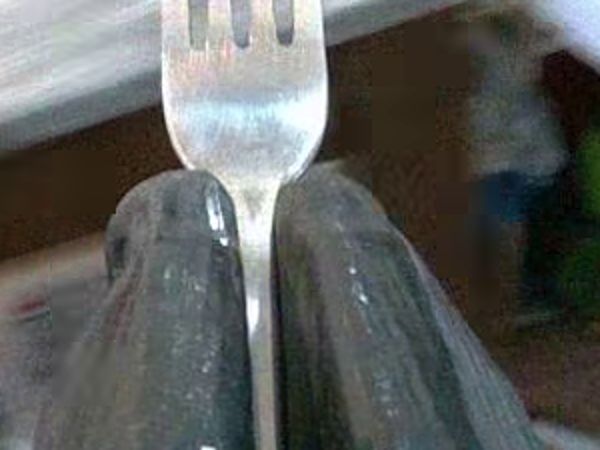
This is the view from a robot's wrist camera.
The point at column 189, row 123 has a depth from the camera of 114 mm.
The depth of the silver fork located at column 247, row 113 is 114 mm.
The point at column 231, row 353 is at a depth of 66 mm.
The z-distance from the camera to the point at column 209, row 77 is 118 mm.
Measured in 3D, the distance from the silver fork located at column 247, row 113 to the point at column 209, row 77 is 9 mm.
